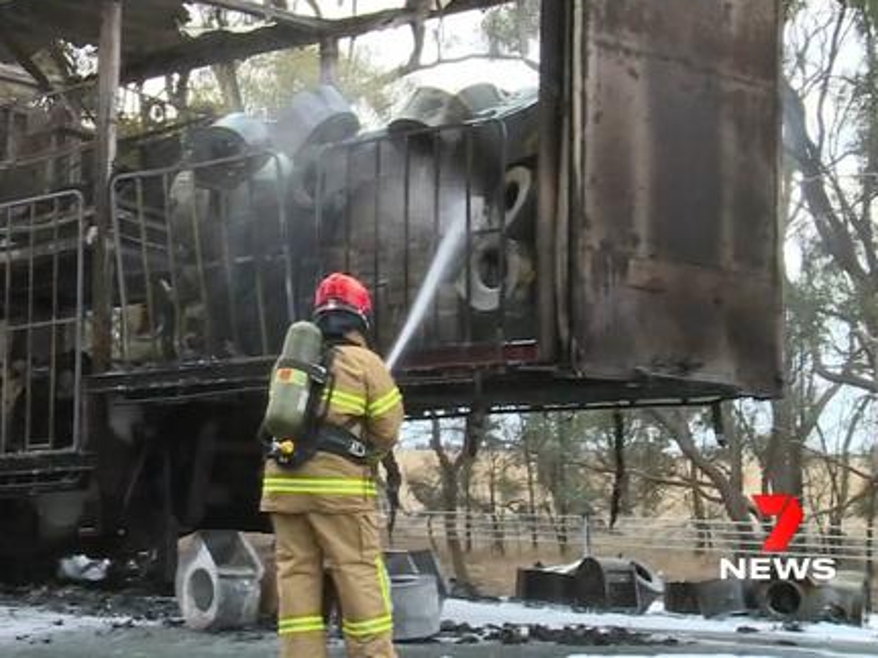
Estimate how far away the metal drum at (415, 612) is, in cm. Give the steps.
Edge pixels: (415, 574), (415, 641)
Real span ≈ 33.5 cm
Span in pixels = 641 - 574 = 67 px
Focal length ≈ 1350 px
Distance from the camera = focal length * real span / span in pixels = 1350 * 33.5 / 67 = 675.0 cm
